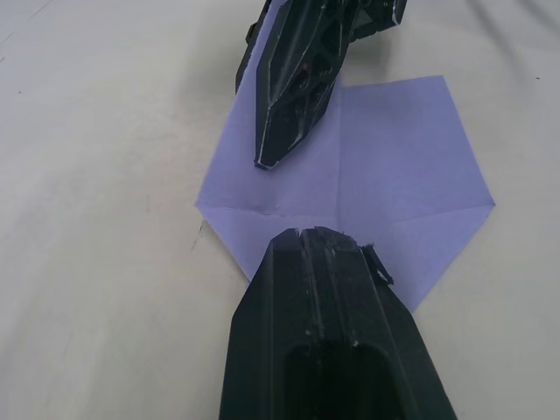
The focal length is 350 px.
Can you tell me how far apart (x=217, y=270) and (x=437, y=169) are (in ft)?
0.249

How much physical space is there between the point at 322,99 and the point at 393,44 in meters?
0.068

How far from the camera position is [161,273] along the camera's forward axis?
0.105 m

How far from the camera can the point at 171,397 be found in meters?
0.085

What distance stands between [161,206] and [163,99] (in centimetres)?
7.3

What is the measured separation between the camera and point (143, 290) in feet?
0.340

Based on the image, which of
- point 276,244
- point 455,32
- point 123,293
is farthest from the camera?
point 455,32

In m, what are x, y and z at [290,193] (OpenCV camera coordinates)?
(0.003, -0.005, 0.111)

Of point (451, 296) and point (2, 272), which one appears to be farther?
point (2, 272)

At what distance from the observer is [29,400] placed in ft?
0.300

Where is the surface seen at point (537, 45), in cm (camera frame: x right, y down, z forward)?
(11.2, -7.1, 14.8)

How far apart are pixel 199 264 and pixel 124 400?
0.129 feet

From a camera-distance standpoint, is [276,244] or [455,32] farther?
[455,32]

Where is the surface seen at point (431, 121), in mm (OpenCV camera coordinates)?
(54, -32, 122)

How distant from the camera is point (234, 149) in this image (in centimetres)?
11.8

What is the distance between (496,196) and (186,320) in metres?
0.099

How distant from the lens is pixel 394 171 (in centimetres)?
11.2

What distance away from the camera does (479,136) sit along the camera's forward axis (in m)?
0.120

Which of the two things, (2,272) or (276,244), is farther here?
(2,272)

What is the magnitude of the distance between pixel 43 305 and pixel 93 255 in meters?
0.021

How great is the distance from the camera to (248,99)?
0.123 meters

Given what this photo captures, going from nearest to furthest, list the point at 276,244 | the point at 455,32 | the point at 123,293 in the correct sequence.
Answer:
the point at 276,244 → the point at 123,293 → the point at 455,32

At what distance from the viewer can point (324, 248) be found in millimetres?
76
